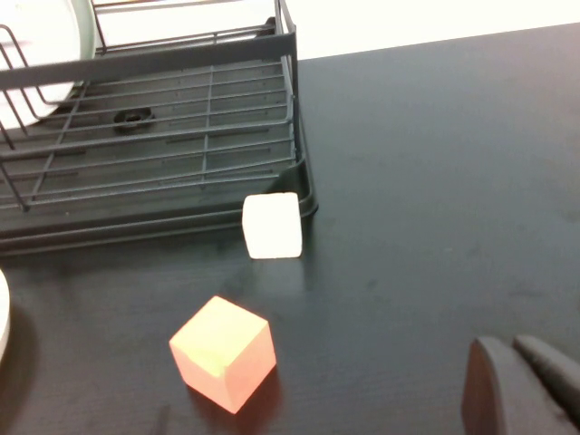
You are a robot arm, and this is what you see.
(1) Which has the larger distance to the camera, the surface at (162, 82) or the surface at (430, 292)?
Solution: The surface at (162, 82)
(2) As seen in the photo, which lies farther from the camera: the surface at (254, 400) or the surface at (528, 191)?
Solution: The surface at (528, 191)
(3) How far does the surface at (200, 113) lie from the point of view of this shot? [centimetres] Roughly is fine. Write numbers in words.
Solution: Fifty-one centimetres
